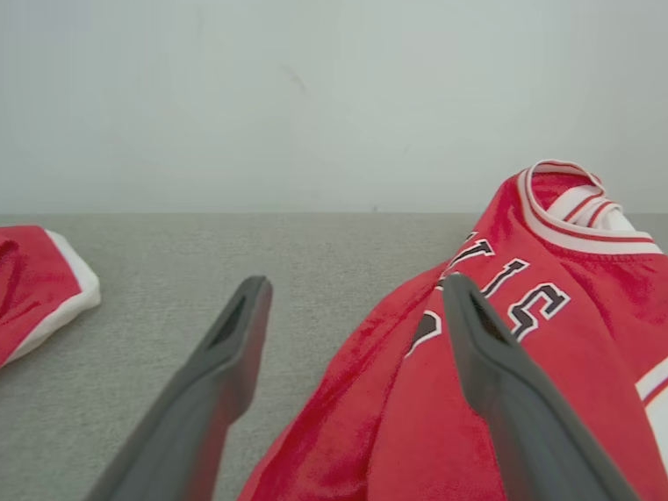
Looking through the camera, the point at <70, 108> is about 45.5 cm away.
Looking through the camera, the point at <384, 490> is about 14.9 cm away.
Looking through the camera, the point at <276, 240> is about 32.5 cm away.
